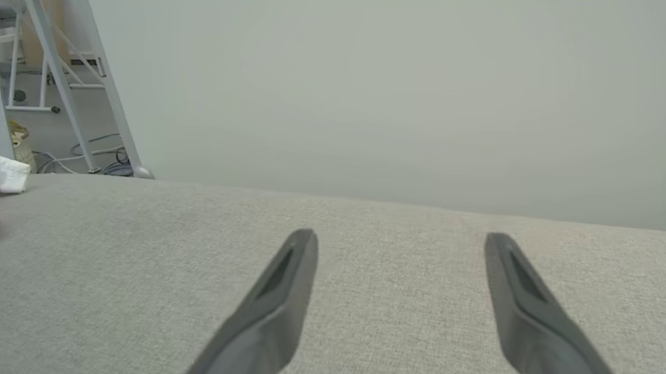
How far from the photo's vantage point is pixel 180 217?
0.45 metres

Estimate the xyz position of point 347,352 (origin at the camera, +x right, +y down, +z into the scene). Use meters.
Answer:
(0.009, 0.107, 0.268)

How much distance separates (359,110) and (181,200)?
300 mm

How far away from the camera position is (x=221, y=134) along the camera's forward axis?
2.585 feet

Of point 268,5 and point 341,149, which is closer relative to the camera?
point 268,5

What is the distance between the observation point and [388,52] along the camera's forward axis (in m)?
0.60

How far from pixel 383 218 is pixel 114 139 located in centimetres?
170.5

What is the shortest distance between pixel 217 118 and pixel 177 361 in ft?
1.83

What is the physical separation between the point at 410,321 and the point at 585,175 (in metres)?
0.43

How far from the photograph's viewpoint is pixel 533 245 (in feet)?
1.20

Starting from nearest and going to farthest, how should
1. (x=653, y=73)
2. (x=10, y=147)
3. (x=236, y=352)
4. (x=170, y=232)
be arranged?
(x=236, y=352) < (x=170, y=232) < (x=653, y=73) < (x=10, y=147)

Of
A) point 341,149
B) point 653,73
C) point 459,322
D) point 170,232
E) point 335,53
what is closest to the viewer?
point 459,322

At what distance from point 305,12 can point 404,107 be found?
0.20 m

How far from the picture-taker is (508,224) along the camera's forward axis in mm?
406

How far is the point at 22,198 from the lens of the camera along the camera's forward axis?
53.6cm

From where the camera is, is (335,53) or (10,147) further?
(10,147)

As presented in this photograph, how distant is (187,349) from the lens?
0.28 m

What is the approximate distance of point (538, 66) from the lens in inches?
20.97

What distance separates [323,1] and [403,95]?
0.562 ft

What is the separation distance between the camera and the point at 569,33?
1.646ft

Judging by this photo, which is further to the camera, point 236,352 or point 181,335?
point 181,335

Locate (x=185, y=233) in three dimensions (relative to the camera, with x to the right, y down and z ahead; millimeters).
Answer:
(-139, 45, 420)

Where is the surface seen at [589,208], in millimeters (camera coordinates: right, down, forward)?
(382, 32, 585)
